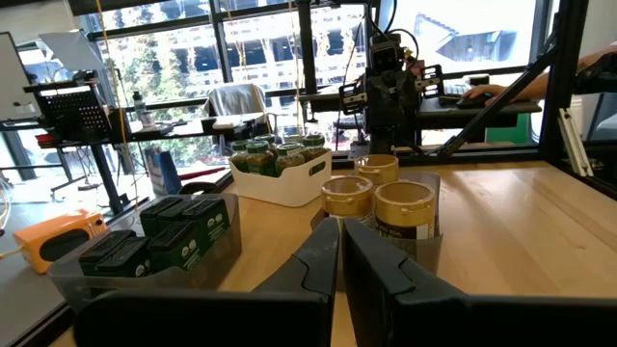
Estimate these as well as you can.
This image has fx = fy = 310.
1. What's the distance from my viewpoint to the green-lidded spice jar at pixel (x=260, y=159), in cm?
59.2
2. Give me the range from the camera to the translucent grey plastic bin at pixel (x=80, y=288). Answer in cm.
29.5
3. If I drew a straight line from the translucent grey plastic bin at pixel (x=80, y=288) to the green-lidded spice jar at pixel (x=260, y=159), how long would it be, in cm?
35.1
